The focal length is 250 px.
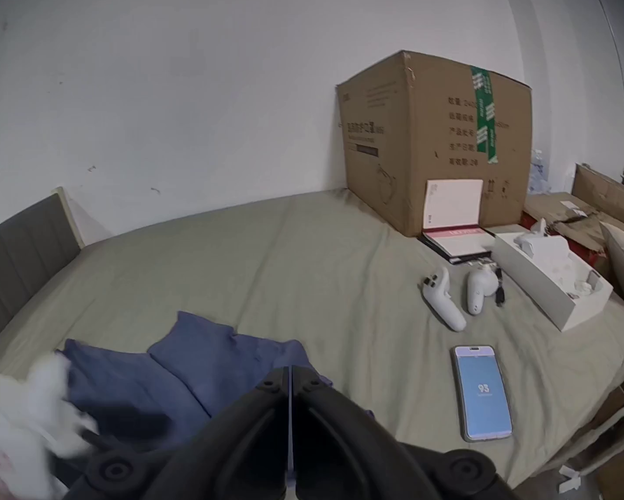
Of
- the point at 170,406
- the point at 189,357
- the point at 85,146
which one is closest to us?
the point at 170,406

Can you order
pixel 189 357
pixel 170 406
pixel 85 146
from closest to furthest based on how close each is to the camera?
pixel 170 406, pixel 189 357, pixel 85 146

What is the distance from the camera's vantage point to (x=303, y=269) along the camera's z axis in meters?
0.559

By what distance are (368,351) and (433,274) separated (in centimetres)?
20.4

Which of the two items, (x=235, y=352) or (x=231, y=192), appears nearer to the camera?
(x=235, y=352)

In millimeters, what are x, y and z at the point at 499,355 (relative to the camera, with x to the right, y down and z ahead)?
(296, 154, 293)

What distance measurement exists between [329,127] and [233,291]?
35.40 inches

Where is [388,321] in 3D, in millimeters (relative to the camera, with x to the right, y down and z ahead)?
(129, 117, 392)

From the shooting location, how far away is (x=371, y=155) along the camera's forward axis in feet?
2.694

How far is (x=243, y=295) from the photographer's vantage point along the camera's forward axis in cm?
48.6

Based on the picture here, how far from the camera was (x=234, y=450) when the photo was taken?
5.1 cm

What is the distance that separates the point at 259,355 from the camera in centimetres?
33.4

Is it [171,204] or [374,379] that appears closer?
[374,379]

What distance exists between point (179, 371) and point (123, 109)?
118.8 centimetres

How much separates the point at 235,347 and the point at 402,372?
9.83 inches

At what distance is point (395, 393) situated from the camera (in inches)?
10.82

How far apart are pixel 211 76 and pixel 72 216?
105.7 cm

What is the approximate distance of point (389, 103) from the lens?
598 mm

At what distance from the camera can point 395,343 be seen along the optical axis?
1.148 feet

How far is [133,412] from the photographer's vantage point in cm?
23.9

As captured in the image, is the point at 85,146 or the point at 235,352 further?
the point at 85,146

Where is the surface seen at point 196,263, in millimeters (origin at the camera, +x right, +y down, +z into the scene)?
(-316, 35, 632)

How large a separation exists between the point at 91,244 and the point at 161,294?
102.1cm
